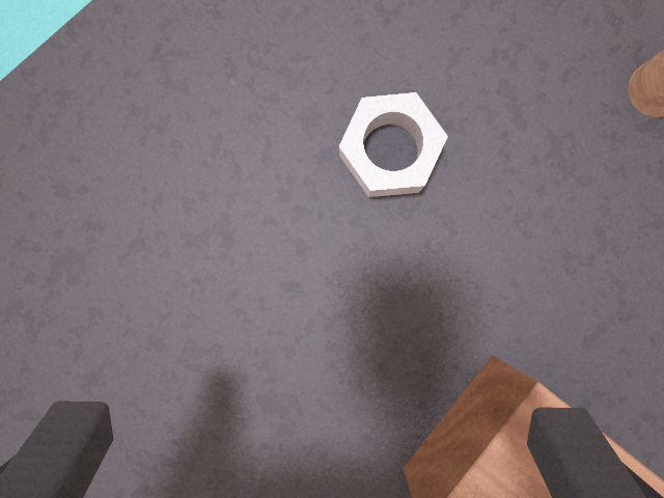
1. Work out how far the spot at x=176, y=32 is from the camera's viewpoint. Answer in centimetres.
21.5 centimetres.
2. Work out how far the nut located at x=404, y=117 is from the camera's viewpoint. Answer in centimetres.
19.9 centimetres.
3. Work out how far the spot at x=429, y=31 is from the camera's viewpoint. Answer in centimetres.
21.3 centimetres.
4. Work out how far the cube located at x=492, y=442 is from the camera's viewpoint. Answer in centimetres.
15.5 centimetres.
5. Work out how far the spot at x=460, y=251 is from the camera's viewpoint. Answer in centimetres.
20.9 centimetres.
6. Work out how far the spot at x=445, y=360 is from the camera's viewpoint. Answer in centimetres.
20.7 centimetres.
